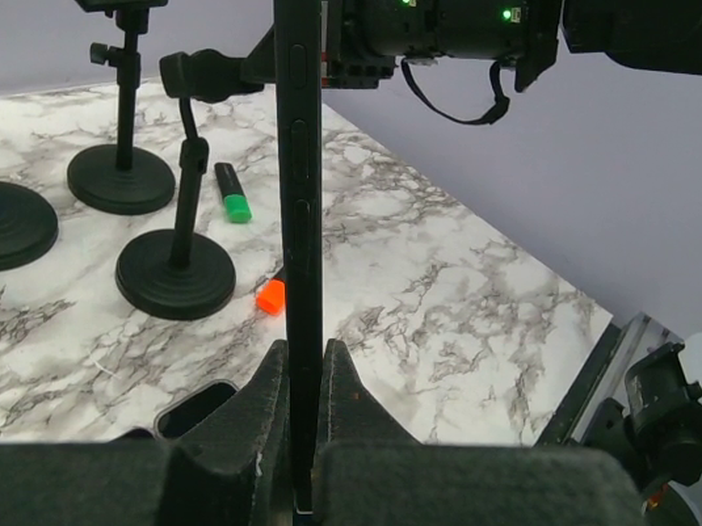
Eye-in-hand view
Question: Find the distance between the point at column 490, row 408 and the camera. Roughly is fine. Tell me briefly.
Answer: About 52 cm.

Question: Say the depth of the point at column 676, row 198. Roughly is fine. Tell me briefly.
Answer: Depth: 65 cm.

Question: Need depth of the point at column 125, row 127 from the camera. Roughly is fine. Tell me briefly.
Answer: The point at column 125, row 127 sits about 53 cm away.

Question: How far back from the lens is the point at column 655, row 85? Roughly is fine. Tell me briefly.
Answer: I'd say 63 cm.

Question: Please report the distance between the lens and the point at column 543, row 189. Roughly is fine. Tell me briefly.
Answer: 75 cm or so.

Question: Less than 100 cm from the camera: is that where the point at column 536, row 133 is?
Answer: Yes

